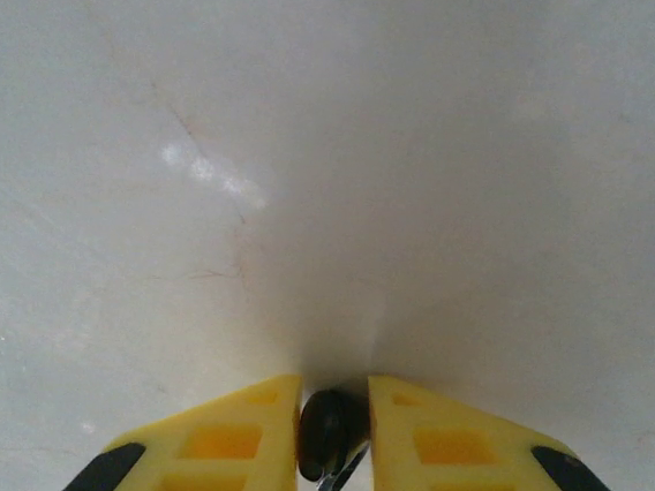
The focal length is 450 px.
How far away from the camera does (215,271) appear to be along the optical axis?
0.08m

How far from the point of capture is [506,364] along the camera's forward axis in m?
0.08

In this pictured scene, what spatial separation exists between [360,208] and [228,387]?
54 millimetres

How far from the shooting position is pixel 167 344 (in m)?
0.10

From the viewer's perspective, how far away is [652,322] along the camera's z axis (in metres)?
0.07

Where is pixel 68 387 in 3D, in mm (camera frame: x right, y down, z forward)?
(-64, 35, 112)

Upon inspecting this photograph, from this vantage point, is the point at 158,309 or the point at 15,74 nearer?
the point at 15,74

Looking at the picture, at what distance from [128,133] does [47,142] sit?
1.6cm

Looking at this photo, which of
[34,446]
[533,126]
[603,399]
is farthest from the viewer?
[34,446]

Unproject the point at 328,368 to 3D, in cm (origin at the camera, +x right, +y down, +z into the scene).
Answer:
(0.0, 2.5, 9.2)

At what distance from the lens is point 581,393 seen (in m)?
0.08

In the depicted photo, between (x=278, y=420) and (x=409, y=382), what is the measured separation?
30 millimetres

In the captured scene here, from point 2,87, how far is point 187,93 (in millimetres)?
32

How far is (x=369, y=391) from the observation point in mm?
85

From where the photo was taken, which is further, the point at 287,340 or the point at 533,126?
the point at 287,340

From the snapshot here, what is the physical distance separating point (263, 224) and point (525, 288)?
0.147 ft

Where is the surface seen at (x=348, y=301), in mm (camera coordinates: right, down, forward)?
(4, 10, 82)

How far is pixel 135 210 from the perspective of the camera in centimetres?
8.0

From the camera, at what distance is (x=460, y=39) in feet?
0.19

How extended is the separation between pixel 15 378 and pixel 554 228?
127 millimetres

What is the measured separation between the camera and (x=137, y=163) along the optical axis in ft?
0.25

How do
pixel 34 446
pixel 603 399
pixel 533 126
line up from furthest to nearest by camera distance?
pixel 34 446 → pixel 603 399 → pixel 533 126
